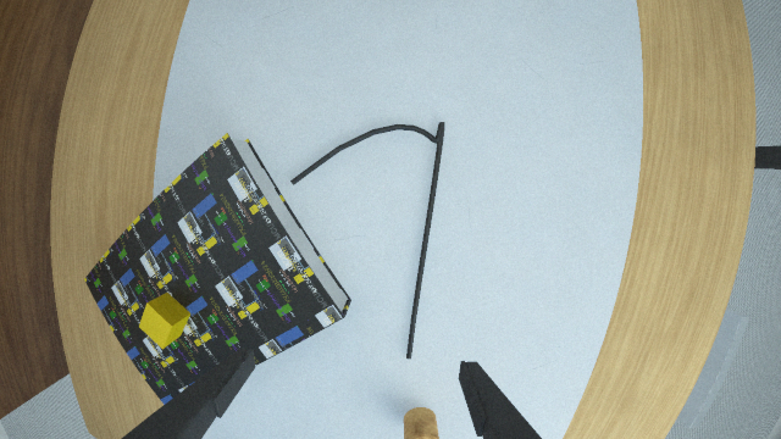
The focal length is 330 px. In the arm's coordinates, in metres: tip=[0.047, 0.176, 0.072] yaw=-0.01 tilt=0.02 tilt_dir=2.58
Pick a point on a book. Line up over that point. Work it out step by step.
Book: at (216, 271)
Spot straight below the gripper: (370, 299)
Error right in the picture ≈ -0.099 m
Error up in the picture ≈ 0.022 m
Picture right, in the arm's axes = (cos(yaw), sin(yaw)) = (cos(-0.01), sin(-0.01)) = (1.000, -0.010)
Picture up, in the arm's axes = (-sin(yaw), cos(yaw)) = (0.010, 1.000)
Move = error right × picture right + error up × picture up = -0.099 × (1.000, -0.010) + 0.022 × (0.010, 1.000) = (-0.099, 0.023) m
Goal = tip + move = (0.047, 0.176) + (-0.099, 0.023) = (-0.052, 0.199) m
Length of the move = √((-0.099)² + 0.023²) = 0.102 m
Lined up before the move (within 0.02 m)? 0.102 ≥ 0.02, so no
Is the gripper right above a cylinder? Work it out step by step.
Cylinder: at (420, 424)
Spot straight below the gripper: (370, 299)
Error right in the picture ≈ 0.040 m
Error up in the picture ≈ -0.094 m
Picture right, in the arm's axes = (cos(yaw), sin(yaw)) = (cos(-0.01), sin(-0.01)) = (1.000, -0.010)
Picture up, in the arm's axes = (-sin(yaw), cos(yaw)) = (0.010, 1.000)
Move = error right × picture right + error up × picture up = 0.040 × (1.000, -0.010) + (-0.094) × (0.010, 1.000) = (0.039, -0.094) m
Goal = tip + move = (0.047, 0.176) + (0.039, -0.094) = (0.086, 0.082) m
Length of the move = √(0.039² + (-0.094)²) = 0.102 m
Lined up (within 0.02 m)? 0.102 ≥ 0.02, so no
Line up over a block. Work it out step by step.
Block: at (164, 320)
Spot straight below the gripper: (370, 299)
Error right in the picture ≈ -0.132 m
Error up in the picture ≈ -0.008 m
Picture right, in the arm's axes = (cos(yaw), sin(yaw)) = (cos(-0.01), sin(-0.01)) = (1.000, -0.010)
Picture up, in the arm's axes = (-sin(yaw), cos(yaw)) = (0.010, 1.000)
Move = error right × picture right + error up × picture up = -0.132 × (1.000, -0.010) + (-0.008) × (0.010, 1.000) = (-0.132, -0.007) m
Goal = tip + move = (0.047, 0.176) + (-0.132, -0.007) = (-0.085, 0.169) m
Length of the move = √((-0.132)² + (-0.007)²) = 0.132 m
Lined up before the move (within 0.02 m)? 0.132 ≥ 0.02, so no
